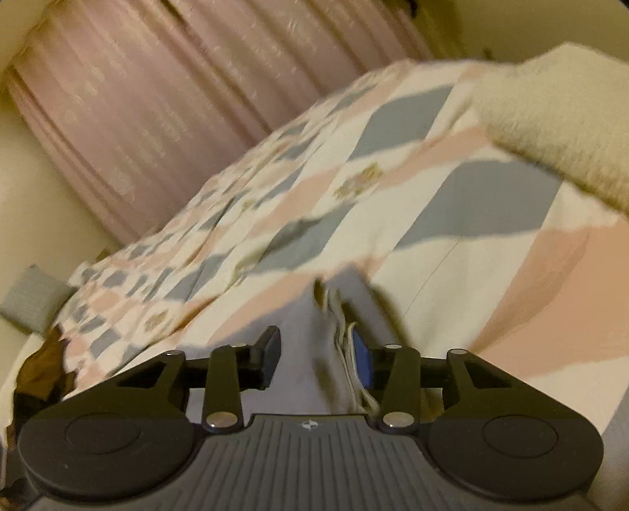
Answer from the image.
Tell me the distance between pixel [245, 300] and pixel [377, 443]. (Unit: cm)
31.0 centimetres
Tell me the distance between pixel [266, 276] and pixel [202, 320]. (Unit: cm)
12.5 centimetres
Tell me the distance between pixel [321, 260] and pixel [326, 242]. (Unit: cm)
3.1 centimetres
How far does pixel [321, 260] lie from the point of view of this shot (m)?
0.336 metres
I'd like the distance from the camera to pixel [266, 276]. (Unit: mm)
363 millimetres
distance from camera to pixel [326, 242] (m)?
0.358 metres
